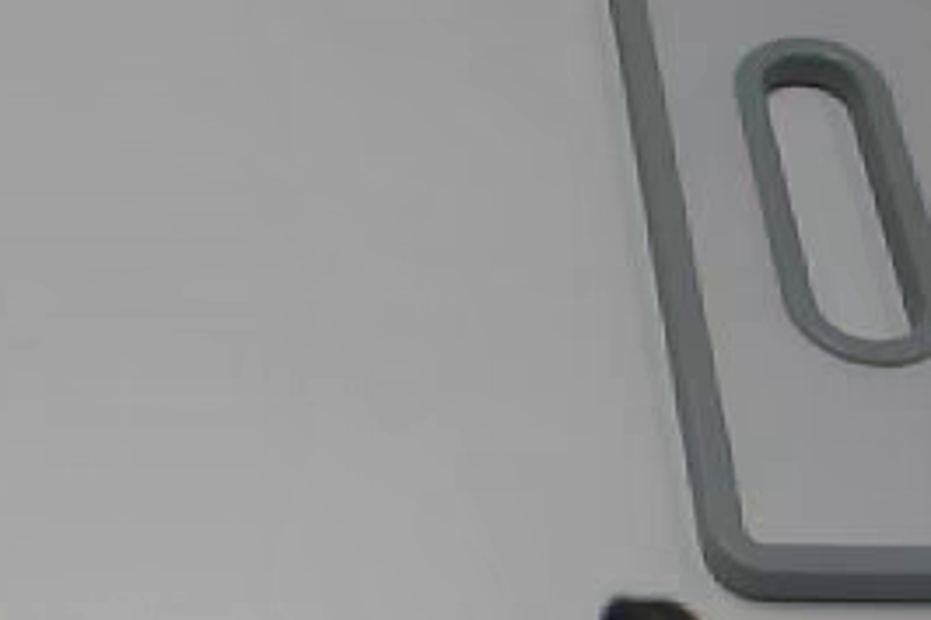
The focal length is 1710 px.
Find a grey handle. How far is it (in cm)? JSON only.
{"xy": [803, 61], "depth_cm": 48.2}
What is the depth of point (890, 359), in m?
0.414
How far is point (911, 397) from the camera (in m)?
0.408
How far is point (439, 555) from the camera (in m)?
0.392
